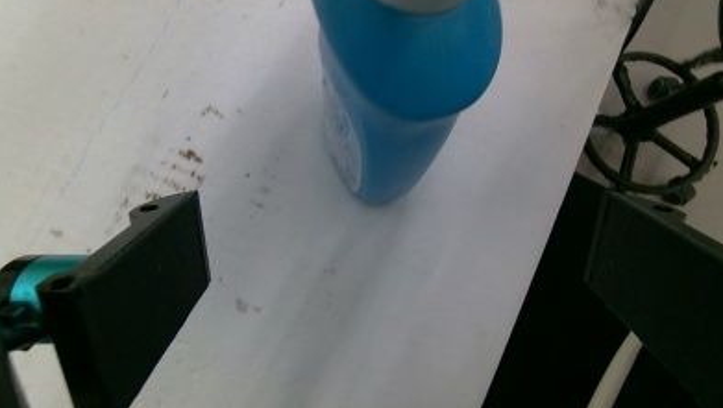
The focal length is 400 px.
### How far back from the lens is the bottle? Answer in metres. Answer in a sentence.
The range from the camera to the bottle is 0.11 m.

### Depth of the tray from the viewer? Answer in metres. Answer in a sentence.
I can't spot any tray.

